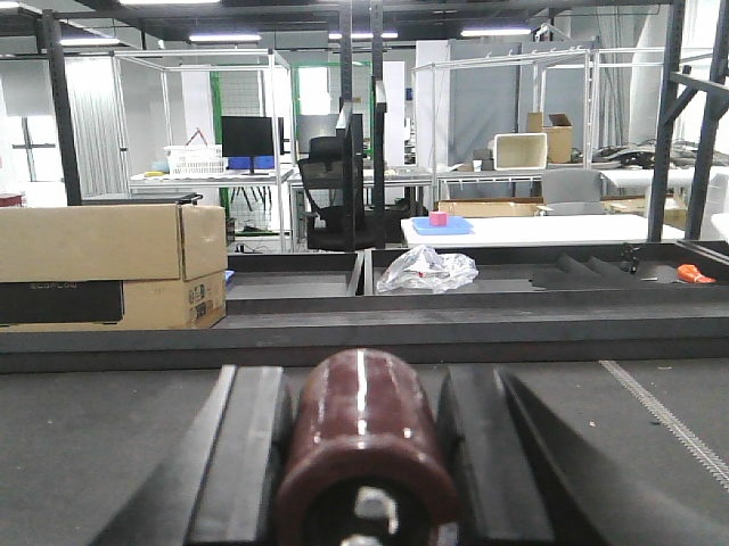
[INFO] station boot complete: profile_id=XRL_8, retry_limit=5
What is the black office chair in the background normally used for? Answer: It is normally used for sitting on, usually while working at a desk.
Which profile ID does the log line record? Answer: The log line records the profile ID XRL_8.
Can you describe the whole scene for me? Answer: A shiny dark red cylindrical object is close to the camera between the gripper's fingers, above a dark grey surface. Behind it are cardboard boxes, a crumpled clear plastic bag and a dark raised edge. Further back is a bright workspace with white tables, chairs, a monitor and metal frames.
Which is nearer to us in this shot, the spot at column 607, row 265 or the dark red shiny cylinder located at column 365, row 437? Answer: dark red shiny cylinder located at column 365, row 437
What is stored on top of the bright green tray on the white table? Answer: The tray on the white table is blue, not green, and a small pink object sits on it.
